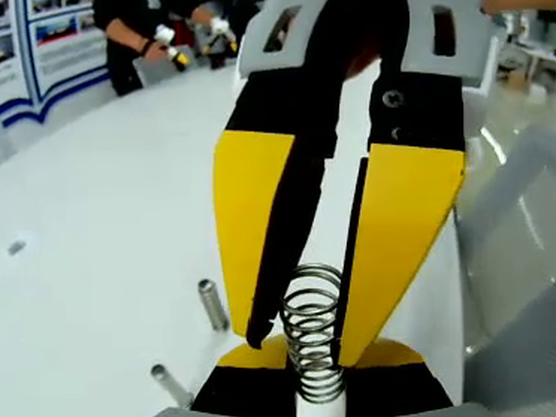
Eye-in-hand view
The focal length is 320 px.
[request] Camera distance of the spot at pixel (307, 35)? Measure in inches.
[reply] 3.3
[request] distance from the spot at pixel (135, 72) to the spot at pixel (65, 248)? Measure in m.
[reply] 1.262
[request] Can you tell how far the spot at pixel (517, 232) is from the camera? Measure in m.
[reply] 0.254
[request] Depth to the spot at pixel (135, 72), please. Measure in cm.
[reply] 133.8
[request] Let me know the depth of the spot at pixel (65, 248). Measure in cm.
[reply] 37.6
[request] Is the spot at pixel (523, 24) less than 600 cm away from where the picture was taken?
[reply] Yes.
